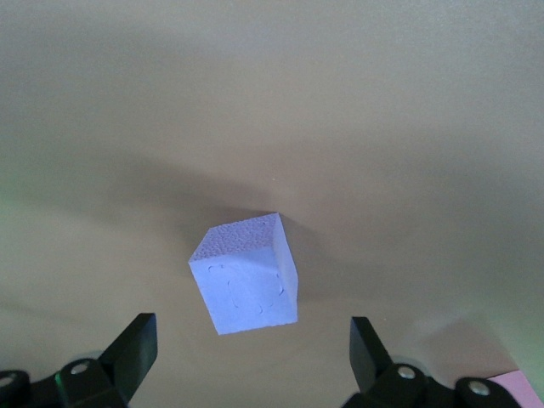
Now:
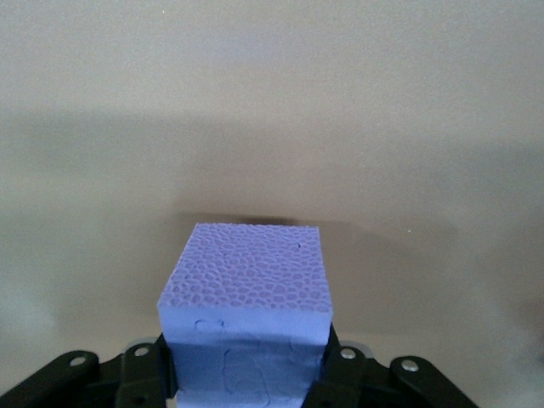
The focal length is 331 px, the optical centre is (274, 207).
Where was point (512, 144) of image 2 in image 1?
[452, 288]
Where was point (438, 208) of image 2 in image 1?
[403, 310]
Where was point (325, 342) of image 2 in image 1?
on the gripper
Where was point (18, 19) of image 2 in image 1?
[181, 166]
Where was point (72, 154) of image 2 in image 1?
[185, 238]
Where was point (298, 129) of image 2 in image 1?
[334, 256]
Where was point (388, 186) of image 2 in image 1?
[377, 294]
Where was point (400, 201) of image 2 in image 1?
[382, 302]
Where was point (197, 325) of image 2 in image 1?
moved
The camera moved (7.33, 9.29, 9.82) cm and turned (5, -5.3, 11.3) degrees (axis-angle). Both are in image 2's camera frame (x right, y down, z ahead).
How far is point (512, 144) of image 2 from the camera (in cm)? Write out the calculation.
In image 1: (452, 288)
Lens distortion: small
With the camera's turn undone = (452, 288) rotated by (-5, 5.3, -11.3) degrees = (515, 282)
Disparity in y = 282 - 144 = 138 px
Pixels from centre = 282 - 207 = 75 px
Depth = (focal length × move down - pixels from centre × move ahead) / disparity = (331 × 9.29 - 75 × 9.82) / 138 = (3074.99 - 736.5) / 138 = 2338.49 / 138 = 16.9 cm
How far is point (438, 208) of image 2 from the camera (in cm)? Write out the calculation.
In image 1: (403, 310)
Lens distortion: small
With the camera's turn undone = (403, 310) rotated by (-5, 5.3, -11.3) degrees = (466, 315)
Disparity in y = 315 - 208 = 107 px
Pixels from centre = 315 - 207 = 108 px
Depth = (focal length × move down - pixels from centre × move ahead) / disparity = (331 × 9.29 - 108 × 9.82) / 107 = (3074.99 - 1060.56) / 107 = 2014.43 / 107 = 18.8 cm
